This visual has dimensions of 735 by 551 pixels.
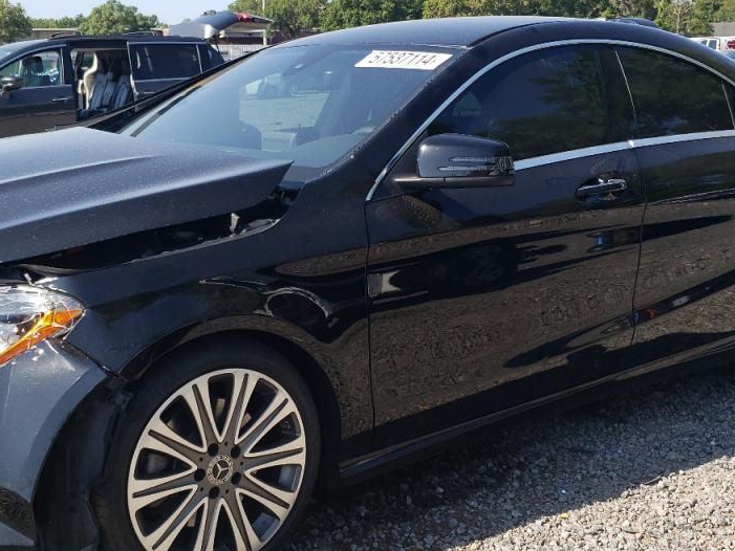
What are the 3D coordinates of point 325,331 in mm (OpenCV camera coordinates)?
(-131, 174, 3149)

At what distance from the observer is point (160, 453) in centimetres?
284

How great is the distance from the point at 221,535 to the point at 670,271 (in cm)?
223

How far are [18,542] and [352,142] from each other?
166cm

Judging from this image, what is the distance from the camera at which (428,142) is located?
131 inches

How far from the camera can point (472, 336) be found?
3.57 metres

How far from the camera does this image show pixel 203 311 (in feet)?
9.31

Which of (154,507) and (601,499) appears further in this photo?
(601,499)

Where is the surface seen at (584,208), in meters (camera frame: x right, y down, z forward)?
(0.81, -0.25, 3.90)

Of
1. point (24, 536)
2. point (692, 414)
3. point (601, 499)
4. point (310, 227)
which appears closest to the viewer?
point (24, 536)

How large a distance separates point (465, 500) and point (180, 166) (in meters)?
1.59

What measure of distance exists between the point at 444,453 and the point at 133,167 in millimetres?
1524

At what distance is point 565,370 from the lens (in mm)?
3949

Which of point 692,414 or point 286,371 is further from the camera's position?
point 692,414

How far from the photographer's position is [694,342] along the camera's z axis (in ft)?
14.9

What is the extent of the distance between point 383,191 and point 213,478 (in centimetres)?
107

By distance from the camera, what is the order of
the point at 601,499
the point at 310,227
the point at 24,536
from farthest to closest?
1. the point at 601,499
2. the point at 310,227
3. the point at 24,536

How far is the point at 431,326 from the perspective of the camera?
136 inches

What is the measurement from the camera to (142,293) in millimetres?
2752

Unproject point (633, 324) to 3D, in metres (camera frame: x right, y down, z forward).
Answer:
(1.06, 0.20, 4.18)

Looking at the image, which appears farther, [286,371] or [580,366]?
[580,366]

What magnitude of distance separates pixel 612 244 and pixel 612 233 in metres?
0.04

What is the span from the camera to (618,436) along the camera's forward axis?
444 centimetres
